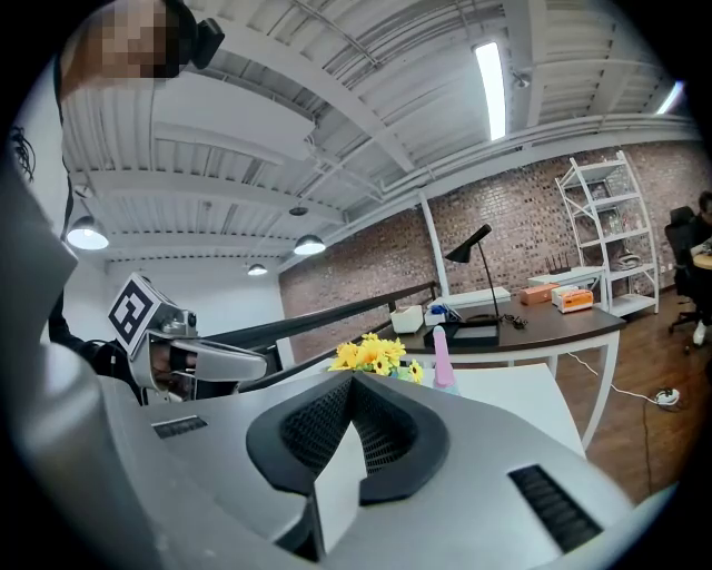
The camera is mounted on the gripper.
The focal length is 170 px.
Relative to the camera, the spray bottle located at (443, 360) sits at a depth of 0.17 meters.
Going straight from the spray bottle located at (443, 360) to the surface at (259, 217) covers 4.18 meters.
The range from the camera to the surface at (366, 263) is 3.75 meters.
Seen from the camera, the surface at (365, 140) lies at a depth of 1.93 meters.
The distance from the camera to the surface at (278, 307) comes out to 5.71 meters.
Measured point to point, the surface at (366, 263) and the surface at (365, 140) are 2.38 meters apart.
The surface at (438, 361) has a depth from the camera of 0.17 meters.
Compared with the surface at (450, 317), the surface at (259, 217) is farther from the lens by 2.34 meters.
